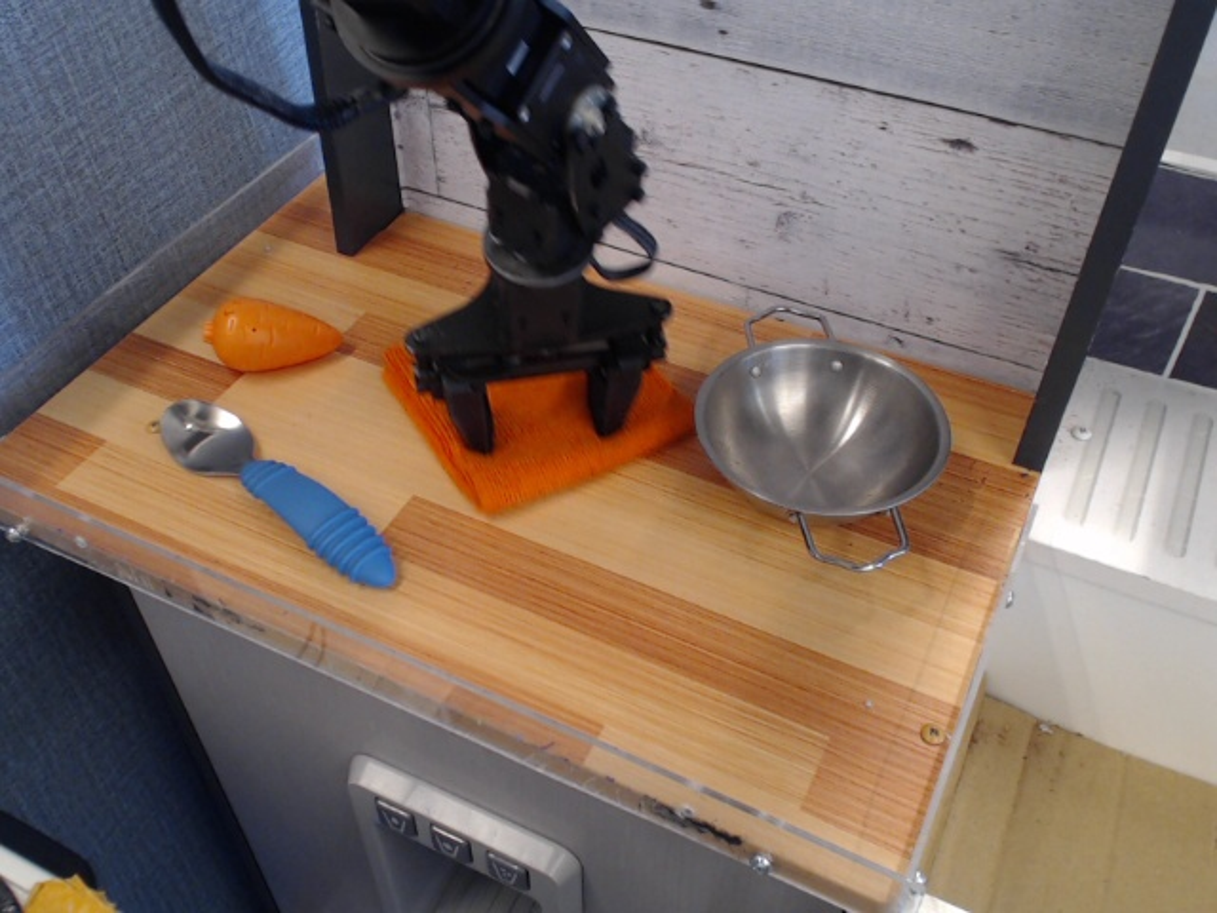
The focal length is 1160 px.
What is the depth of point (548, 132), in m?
0.33
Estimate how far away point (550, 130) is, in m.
0.33
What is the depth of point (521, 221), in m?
0.38
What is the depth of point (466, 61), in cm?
27.2
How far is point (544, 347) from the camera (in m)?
0.43
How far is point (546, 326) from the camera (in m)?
0.43
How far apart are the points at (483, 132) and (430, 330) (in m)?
0.09
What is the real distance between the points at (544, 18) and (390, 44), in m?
0.06
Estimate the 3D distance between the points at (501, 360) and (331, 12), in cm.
18.0
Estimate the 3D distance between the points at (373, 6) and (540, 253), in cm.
13.4
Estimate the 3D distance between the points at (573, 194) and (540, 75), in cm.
5.6
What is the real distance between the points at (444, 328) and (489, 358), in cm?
2.4
